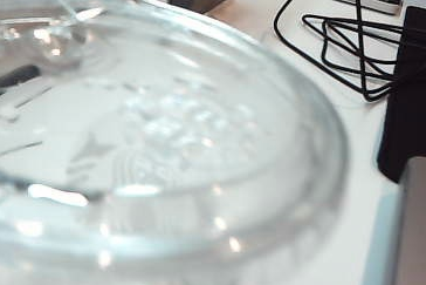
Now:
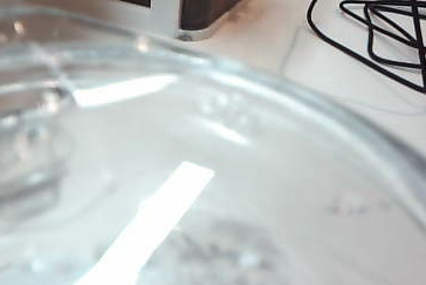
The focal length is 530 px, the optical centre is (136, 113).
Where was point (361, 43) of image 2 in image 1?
[316, 50]
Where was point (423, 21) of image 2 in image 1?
[368, 38]
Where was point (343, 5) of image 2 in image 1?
[305, 18]
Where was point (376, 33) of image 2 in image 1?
[330, 44]
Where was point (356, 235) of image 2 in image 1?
[293, 186]
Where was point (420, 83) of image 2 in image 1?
[359, 85]
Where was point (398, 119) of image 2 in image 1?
[338, 110]
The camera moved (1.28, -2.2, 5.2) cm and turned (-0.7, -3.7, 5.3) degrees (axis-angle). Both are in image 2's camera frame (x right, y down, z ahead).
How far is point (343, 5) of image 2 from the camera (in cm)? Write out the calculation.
Same point in image 1: (305, 18)
Lens distortion: small
With the camera's turn undone = (305, 18) rotated by (0.7, 3.7, -5.3) degrees = (334, -8)
Shift in y = -8 - 5 = -13 px
Pixels from centre = -8 - 113 = -121 px
Depth = (focal length * move down - pixels from centre * move ahead) / shift = (530 * (-2.2) - (-121) * 5.2) / (-13) = (-1166 - (-629.2)) / (-13) = -536.8 / (-13) = 41.3 cm
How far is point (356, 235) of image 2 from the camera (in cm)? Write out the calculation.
Same point in image 1: (293, 186)
Lens distortion: small
With the camera's turn undone = (293, 186) rotated by (0.7, 3.7, -5.3) degrees = (337, 164)
Shift in y = 164 - 235 = -71 px
Pixels from centre = 164 - 113 = 51 px
Depth = (focal length * move down - pixels from centre * move ahead) / shift = (530 * (-2.2) - 51 * 5.2) / (-71) = (-1166 - 265.2) / (-71) = -1431.2 / (-71) = 20.2 cm
